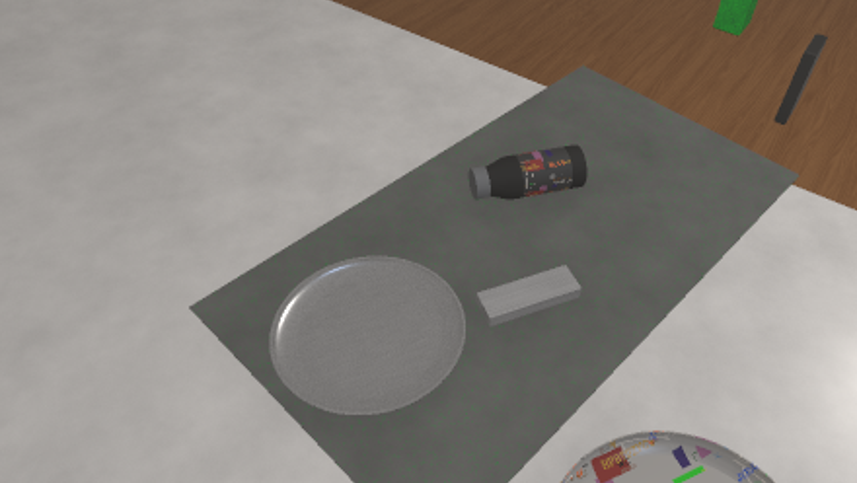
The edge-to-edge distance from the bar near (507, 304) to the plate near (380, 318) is 1.6 cm.
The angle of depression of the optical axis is 47 degrees.
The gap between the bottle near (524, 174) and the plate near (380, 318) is 9.5 cm.
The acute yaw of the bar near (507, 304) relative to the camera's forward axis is 71 degrees.
